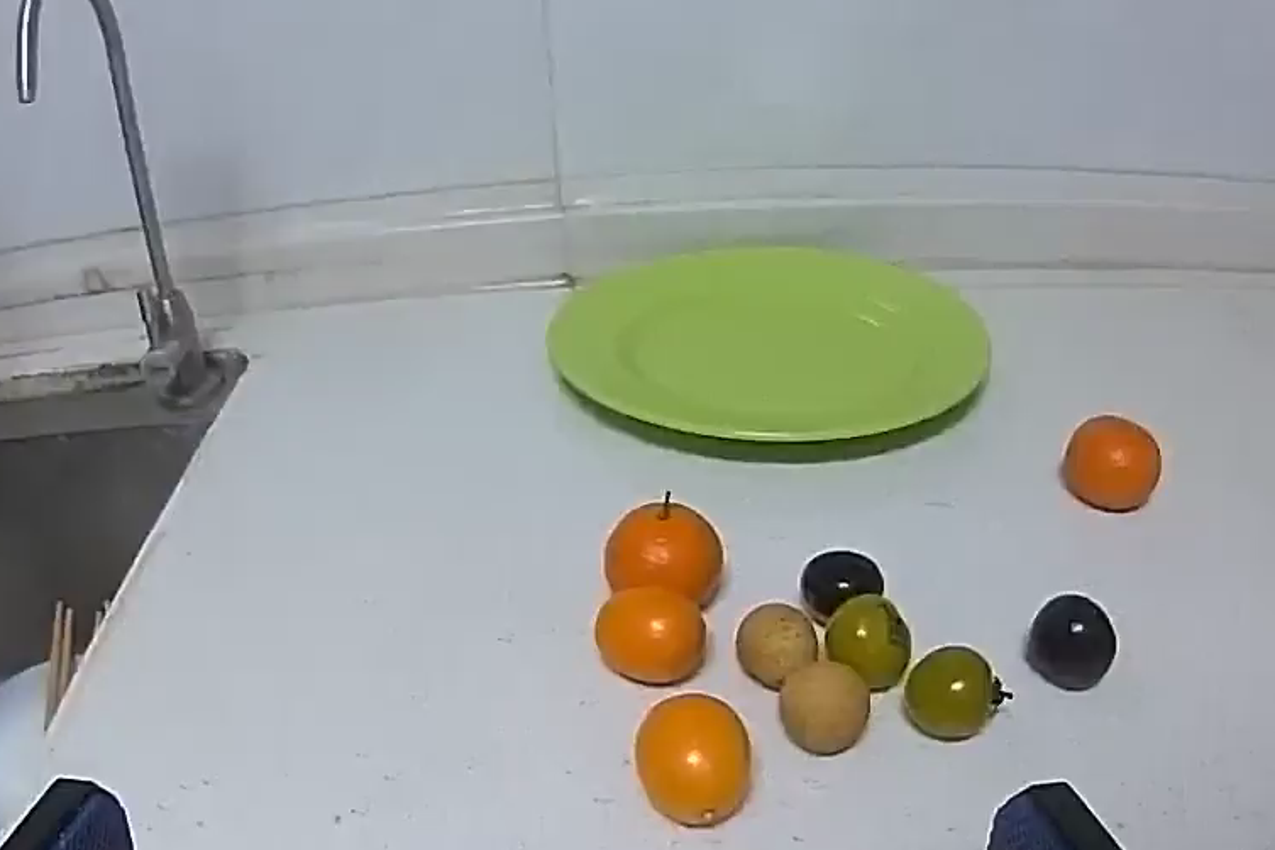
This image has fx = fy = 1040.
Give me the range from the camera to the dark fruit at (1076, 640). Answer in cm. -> That's 29.8 cm.
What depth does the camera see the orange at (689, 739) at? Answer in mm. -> Looks like 272 mm.
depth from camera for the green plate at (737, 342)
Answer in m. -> It's 0.518 m away.
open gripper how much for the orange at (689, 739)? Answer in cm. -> Around 3.1 cm across.
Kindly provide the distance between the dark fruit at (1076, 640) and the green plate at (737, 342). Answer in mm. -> ~262 mm
